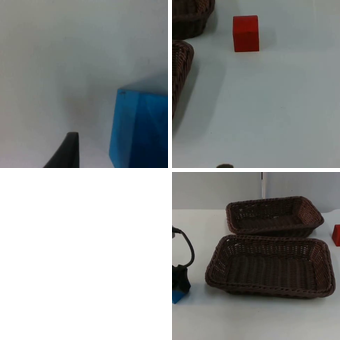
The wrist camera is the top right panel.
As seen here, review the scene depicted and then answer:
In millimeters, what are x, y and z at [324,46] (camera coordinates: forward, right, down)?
(600, 134, -73)

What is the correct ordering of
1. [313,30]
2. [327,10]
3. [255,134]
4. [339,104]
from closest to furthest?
[255,134] < [339,104] < [313,30] < [327,10]

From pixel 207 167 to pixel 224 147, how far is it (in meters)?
0.039

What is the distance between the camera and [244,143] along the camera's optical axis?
45.3 centimetres

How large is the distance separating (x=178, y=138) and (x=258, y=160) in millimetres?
130

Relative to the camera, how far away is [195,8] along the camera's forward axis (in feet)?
2.227

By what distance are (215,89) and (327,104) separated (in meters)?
0.193

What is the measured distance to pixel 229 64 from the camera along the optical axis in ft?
1.882

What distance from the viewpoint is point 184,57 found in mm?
496

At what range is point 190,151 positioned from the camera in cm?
44.6

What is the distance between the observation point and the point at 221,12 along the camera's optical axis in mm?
692

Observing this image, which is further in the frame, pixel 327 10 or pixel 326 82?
pixel 327 10

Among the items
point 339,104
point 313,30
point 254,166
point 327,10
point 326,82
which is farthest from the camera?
point 327,10

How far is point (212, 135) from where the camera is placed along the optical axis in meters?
0.465

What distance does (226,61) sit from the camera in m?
0.581

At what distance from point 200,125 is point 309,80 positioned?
20.7cm

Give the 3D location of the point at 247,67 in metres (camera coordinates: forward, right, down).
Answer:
(0.568, -0.017, -0.032)

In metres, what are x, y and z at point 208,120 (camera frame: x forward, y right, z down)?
(0.485, -0.077, 0.060)

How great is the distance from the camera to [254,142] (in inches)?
17.83

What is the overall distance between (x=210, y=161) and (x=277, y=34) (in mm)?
312

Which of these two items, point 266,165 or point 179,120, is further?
point 179,120

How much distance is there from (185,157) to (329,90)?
0.263m

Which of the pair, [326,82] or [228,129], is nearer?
[228,129]
